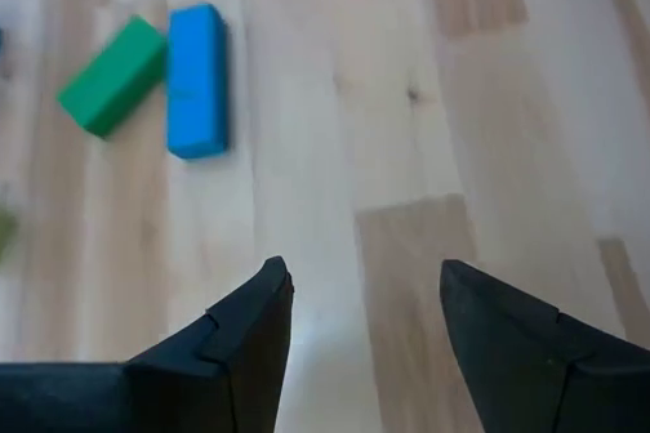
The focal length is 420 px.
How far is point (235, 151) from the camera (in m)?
0.197
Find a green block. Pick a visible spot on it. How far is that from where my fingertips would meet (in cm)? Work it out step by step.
Where the fingertips would meet: at (366, 282), depth ≈ 11.0 cm
Green block: at (107, 89), depth ≈ 20.4 cm
Ahead = object depth - fingertip depth = 20.4 - 11.0 = 9.4 cm
Right of the fingertips ≈ -11.8 cm
Down from the fingertips ≈ -7.8 cm
Straight-line distance = √(ahead² + right² + down²) = √(9.4² + (-11.8)² + (-7.8)²) = 17.0 cm
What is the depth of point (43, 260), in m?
0.202
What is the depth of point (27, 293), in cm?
19.9
